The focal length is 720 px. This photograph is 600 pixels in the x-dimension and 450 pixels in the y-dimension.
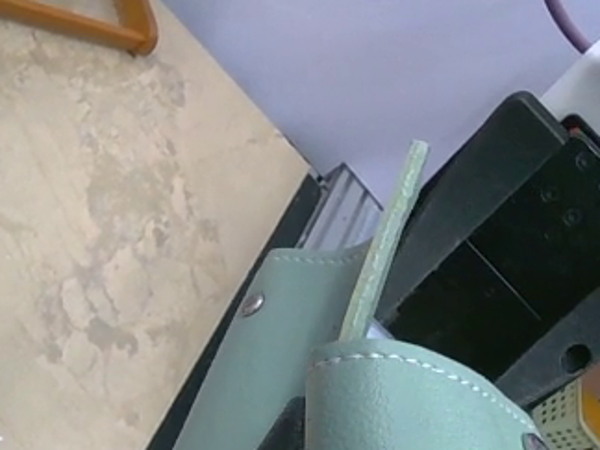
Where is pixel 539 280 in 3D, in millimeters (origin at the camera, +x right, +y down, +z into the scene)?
(71, 16, 207)

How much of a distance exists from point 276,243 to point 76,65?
0.27 meters

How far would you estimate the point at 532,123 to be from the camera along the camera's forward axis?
20.5cm

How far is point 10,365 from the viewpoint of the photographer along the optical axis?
54.3cm

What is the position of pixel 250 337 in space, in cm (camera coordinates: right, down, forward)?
(-1.0, 2.5, 15.7)

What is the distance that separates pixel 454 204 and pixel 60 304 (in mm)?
458

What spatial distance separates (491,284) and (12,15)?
612mm

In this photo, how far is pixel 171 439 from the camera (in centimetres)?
60.9

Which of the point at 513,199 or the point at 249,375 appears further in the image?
the point at 513,199

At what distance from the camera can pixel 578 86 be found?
215 mm

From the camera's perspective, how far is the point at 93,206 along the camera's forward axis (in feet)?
2.19

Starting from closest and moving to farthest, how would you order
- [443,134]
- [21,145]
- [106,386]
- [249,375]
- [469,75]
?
1. [249,375]
2. [106,386]
3. [21,145]
4. [469,75]
5. [443,134]

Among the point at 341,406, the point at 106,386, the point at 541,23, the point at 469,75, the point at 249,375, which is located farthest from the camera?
the point at 469,75

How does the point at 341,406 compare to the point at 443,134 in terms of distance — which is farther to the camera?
the point at 443,134

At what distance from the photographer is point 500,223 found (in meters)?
0.21

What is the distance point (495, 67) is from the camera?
0.84 m

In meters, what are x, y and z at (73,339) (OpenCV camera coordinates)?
(-0.180, 0.093, 0.590)

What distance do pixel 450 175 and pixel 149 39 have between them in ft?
2.06

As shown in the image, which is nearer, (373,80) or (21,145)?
(21,145)

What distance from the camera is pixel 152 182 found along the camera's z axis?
2.413 ft

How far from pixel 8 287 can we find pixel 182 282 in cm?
16.9

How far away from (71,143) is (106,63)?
121mm

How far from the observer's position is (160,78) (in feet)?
2.68
